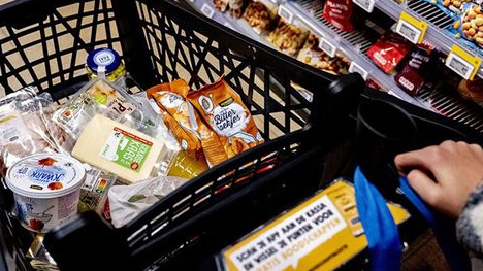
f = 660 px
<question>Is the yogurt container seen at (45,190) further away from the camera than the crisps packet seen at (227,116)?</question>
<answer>no</answer>
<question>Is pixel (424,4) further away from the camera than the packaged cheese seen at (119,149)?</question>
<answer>yes</answer>
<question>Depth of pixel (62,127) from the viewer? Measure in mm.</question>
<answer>991 mm</answer>
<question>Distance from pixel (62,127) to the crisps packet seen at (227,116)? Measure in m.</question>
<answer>0.250 m</answer>
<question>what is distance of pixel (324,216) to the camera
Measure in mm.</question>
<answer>648 mm</answer>
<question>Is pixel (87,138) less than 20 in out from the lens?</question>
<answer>no</answer>
